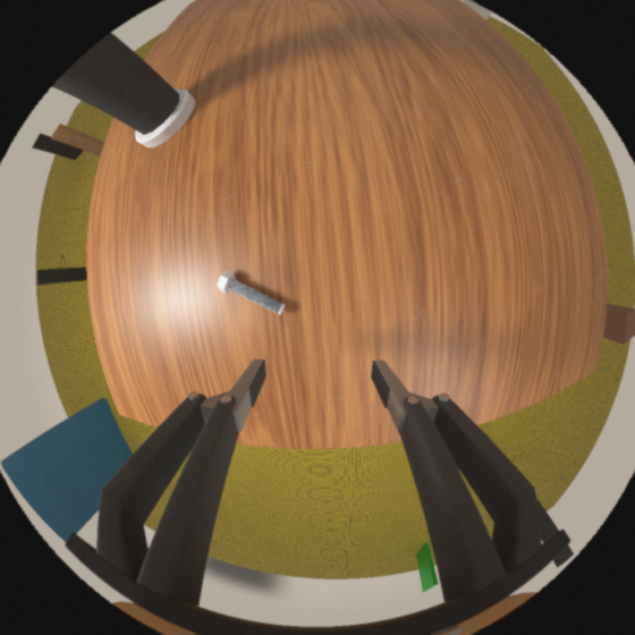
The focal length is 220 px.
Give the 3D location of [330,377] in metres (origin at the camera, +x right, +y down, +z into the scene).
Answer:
(0.011, 0.052, 0.186)

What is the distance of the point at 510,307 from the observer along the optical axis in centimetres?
15.9

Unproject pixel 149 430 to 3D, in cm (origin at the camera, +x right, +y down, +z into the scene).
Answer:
(-139.1, 93.2, 126.1)

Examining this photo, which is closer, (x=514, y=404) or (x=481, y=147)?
(x=481, y=147)

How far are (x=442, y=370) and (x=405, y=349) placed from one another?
0.151 feet

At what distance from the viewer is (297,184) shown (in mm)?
161

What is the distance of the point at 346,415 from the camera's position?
0.191m

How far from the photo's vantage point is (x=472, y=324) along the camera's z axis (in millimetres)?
167

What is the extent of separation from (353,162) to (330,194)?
1.48 inches

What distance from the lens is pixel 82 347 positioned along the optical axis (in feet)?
4.048

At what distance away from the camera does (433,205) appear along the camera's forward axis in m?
0.153

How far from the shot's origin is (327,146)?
152 mm

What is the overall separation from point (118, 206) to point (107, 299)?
12.6 centimetres

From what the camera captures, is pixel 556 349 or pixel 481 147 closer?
pixel 481 147

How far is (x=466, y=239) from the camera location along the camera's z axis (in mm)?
155

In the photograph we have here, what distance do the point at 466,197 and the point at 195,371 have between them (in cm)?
31.6
